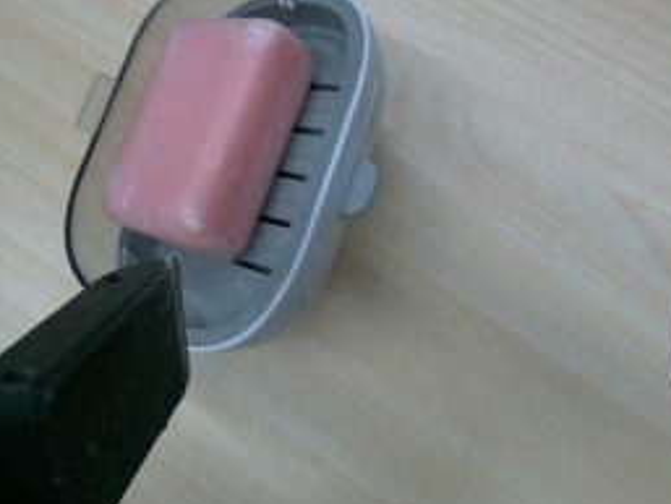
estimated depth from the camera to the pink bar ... 17.3 cm
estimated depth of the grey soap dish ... 17.1 cm
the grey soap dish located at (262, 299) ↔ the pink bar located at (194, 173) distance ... 4.4 cm
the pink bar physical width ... 4.9 cm
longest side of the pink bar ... 7.5 cm
